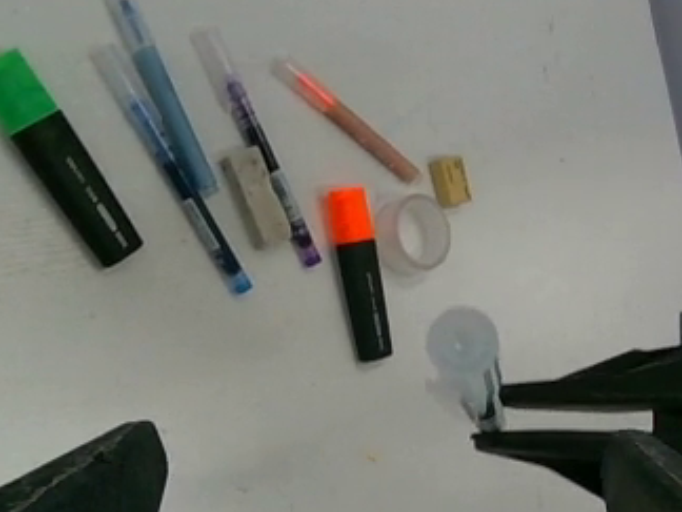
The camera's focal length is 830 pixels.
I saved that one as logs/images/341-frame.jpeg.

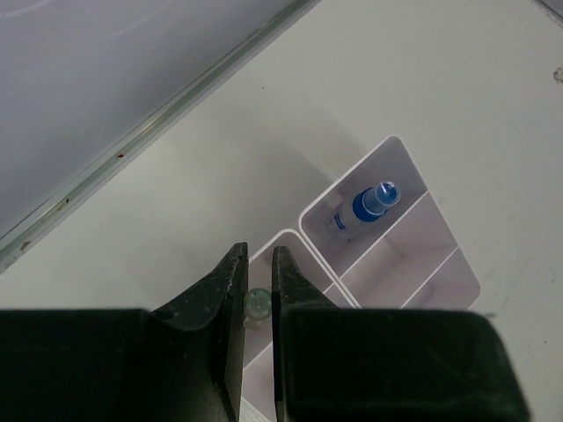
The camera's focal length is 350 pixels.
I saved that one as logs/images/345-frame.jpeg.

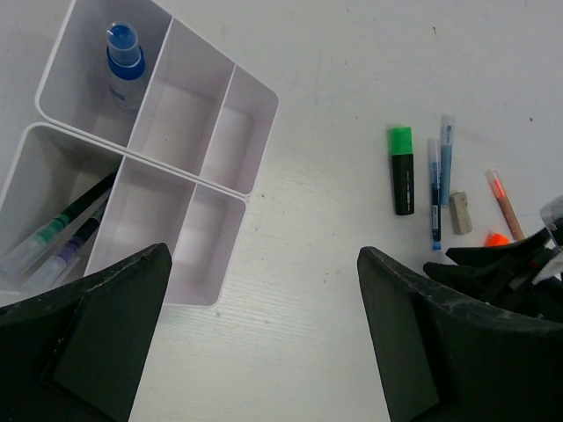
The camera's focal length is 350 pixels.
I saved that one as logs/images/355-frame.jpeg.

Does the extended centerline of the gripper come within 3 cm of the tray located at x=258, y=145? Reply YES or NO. NO
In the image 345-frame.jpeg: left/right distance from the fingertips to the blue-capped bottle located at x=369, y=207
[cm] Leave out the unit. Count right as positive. 7.1
